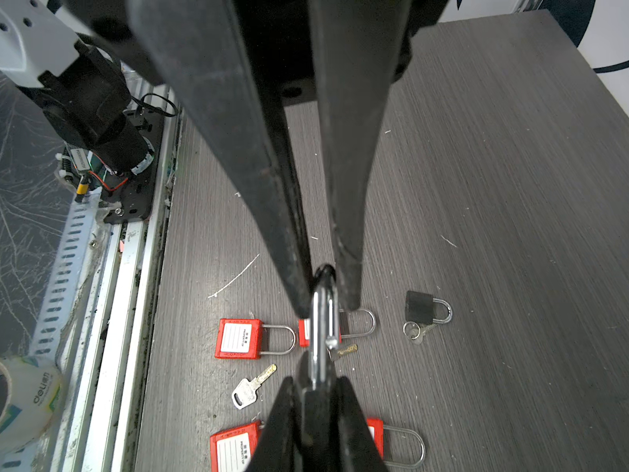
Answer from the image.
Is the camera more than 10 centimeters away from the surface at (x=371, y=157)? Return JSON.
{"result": false}
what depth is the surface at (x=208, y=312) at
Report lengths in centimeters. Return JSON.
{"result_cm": 32.0}
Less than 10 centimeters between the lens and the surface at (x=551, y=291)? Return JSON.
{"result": false}
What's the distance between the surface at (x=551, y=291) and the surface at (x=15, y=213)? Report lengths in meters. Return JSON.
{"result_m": 0.723}
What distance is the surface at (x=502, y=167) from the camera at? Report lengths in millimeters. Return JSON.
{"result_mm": 385}
